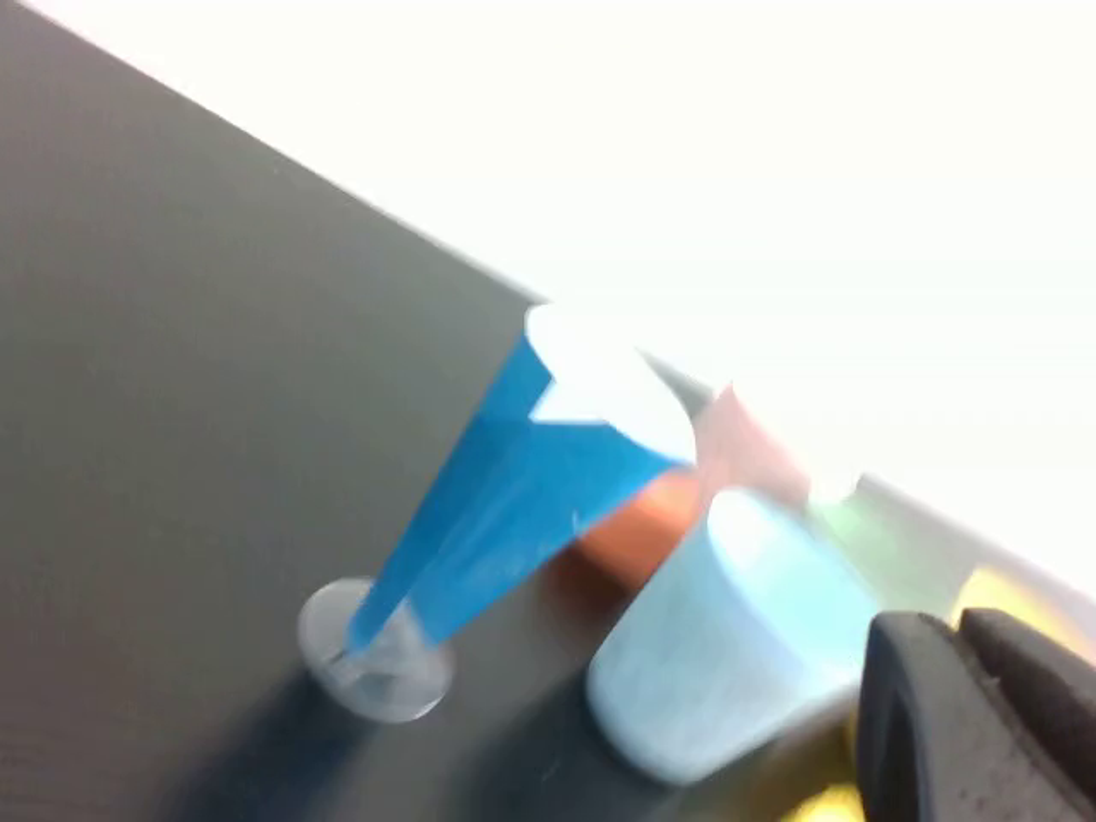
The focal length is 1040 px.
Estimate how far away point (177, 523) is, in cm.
32.4
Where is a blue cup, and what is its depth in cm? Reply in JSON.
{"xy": [728, 634], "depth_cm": 34.2}
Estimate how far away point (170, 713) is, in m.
0.275
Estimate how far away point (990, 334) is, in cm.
74.8
